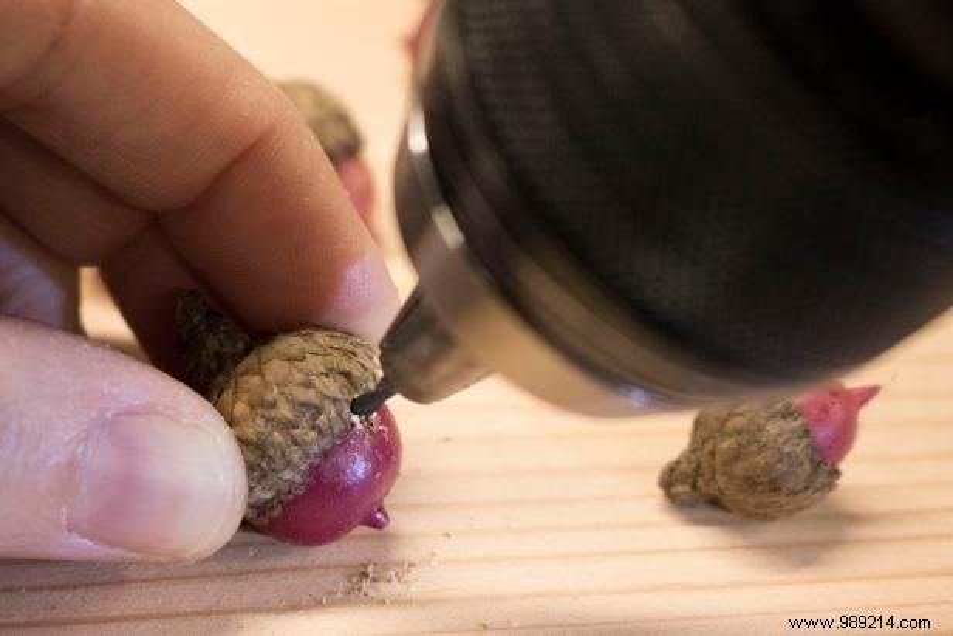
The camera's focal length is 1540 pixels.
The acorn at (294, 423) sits 0.127 metres from the camera.
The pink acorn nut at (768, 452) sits 0.140 metres from the camera.
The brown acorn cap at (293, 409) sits 0.127 metres from the camera.
